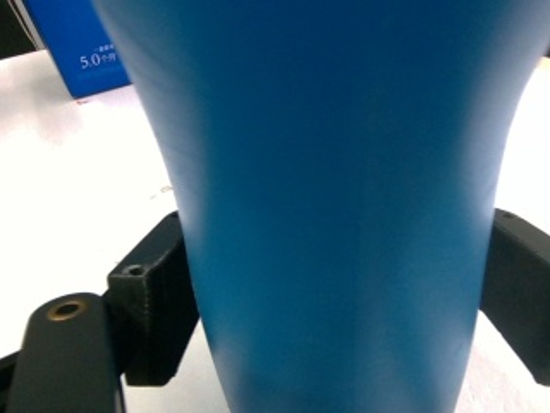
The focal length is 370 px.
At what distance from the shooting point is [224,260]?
0.228 ft

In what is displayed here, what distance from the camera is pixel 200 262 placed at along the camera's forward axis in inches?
2.48

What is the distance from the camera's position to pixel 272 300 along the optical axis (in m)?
0.068

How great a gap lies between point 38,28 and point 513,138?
1.276 feet

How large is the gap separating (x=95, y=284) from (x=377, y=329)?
15.8cm

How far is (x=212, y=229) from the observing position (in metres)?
0.068

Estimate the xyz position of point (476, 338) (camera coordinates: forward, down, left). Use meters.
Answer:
(0.140, 0.051, -0.079)

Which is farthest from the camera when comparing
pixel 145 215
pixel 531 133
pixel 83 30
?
pixel 83 30

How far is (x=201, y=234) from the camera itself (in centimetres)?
7.1

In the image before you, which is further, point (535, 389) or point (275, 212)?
point (535, 389)

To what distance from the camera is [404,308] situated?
0.067m

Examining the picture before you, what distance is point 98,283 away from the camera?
7.30 inches

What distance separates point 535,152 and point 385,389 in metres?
0.222

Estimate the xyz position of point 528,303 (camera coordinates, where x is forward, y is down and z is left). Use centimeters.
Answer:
(7.2, 2.0, -5.1)

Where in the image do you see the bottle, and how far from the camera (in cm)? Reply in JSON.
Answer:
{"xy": [334, 198], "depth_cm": 5.6}

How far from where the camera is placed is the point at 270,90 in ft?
0.160

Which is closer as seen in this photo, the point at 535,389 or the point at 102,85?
the point at 535,389

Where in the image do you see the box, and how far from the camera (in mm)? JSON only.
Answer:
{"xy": [79, 43], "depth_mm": 346}

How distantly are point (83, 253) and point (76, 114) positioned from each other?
191mm
